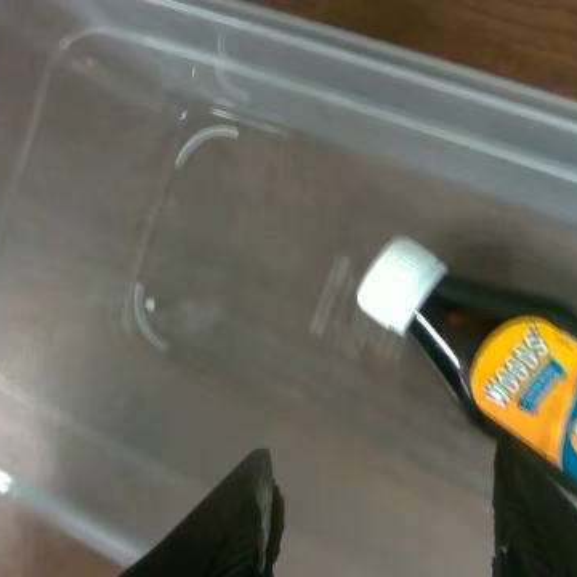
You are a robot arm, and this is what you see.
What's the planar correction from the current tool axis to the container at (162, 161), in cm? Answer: left 9.0cm and up 2.6cm
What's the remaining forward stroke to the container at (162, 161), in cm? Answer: around 16.0cm
